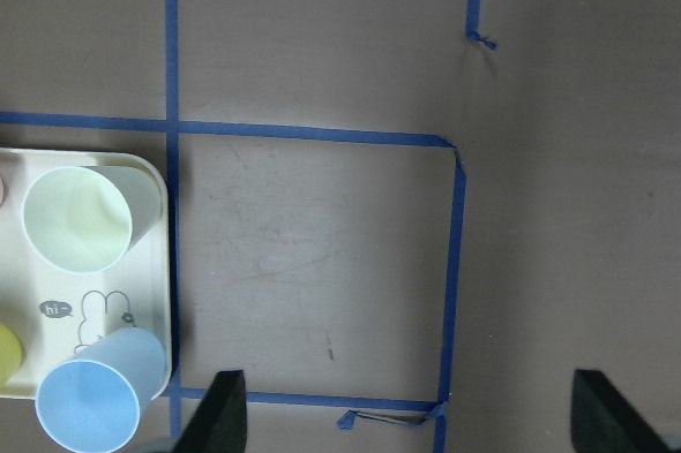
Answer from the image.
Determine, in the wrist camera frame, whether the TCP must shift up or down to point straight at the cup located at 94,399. down
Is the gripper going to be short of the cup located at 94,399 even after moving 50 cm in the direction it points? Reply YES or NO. NO
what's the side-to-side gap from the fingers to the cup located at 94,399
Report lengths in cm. left by 24.4
